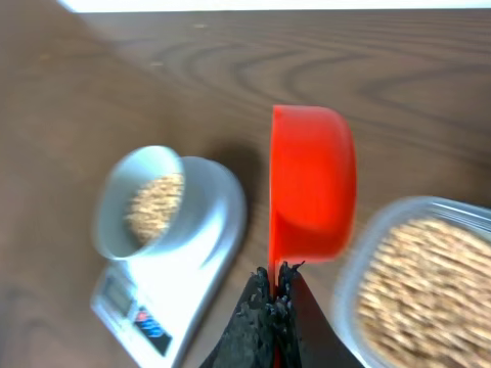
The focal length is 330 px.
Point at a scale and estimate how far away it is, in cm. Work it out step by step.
Position in the image: (159, 282)
Endpoints: (123, 346), (194, 157)
Apparent size = √((194 − 123)² + (346 − 157)²) = 202 px
Real size ≈ 22.2 cm
Distance from the camera = focal length × real size / apparent size = 330 × 22.2 / 202 = 36.3 cm
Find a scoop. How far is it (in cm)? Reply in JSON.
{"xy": [313, 189], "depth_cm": 9.5}
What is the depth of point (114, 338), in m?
0.390
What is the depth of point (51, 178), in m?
0.613
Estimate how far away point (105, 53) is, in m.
0.700
